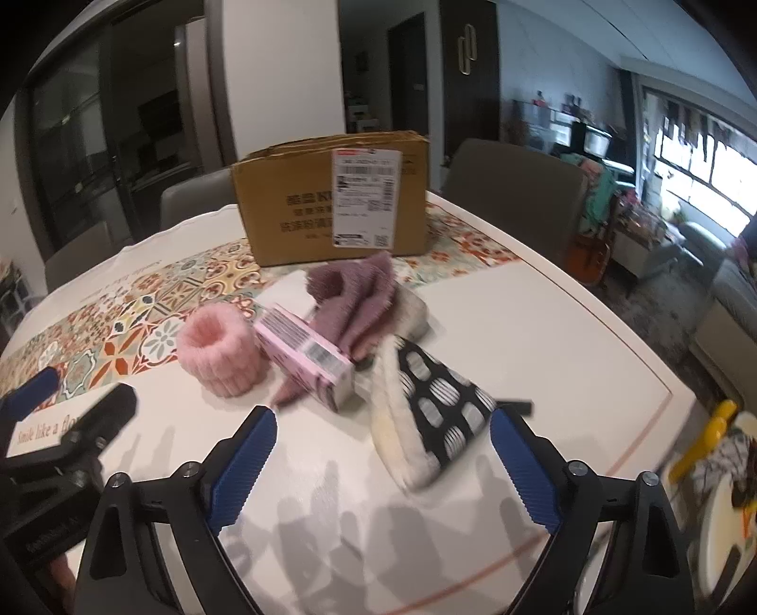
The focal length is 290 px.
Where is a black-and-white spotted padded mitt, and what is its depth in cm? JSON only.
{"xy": [426, 413], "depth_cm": 15.3}
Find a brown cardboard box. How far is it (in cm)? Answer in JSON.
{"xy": [282, 184], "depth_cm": 29.0}
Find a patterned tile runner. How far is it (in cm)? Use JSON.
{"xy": [137, 317], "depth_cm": 31.1}
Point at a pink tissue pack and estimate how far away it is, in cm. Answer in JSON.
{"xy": [303, 353], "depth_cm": 17.2}
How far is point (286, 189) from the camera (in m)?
0.295
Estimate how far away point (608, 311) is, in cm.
26.4
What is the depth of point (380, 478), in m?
0.166
